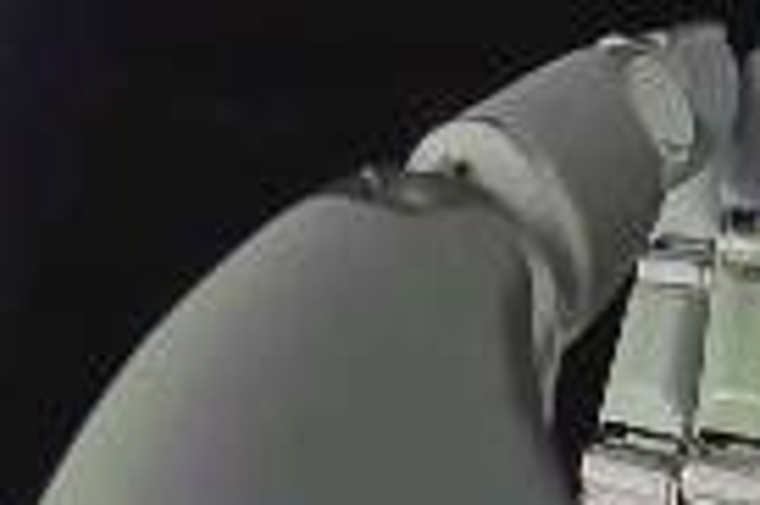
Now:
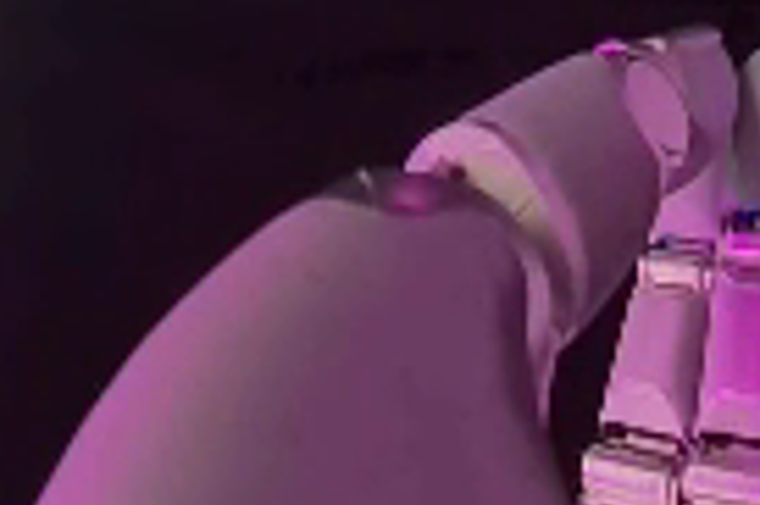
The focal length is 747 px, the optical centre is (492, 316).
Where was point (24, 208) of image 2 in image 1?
[36, 217]
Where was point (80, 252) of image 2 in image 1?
[92, 261]
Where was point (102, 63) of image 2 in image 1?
[112, 72]
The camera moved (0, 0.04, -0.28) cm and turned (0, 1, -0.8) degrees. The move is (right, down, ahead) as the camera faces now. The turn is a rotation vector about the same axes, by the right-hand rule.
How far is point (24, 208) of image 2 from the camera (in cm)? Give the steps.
Match in image 1: (36, 217)
Lens distortion: too large to triangulate
Depth by eye ≈ 78.6 cm
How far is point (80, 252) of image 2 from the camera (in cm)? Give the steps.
Match in image 1: (92, 261)
Lens distortion: too large to triangulate
Depth by eye ≈ 73.5 cm
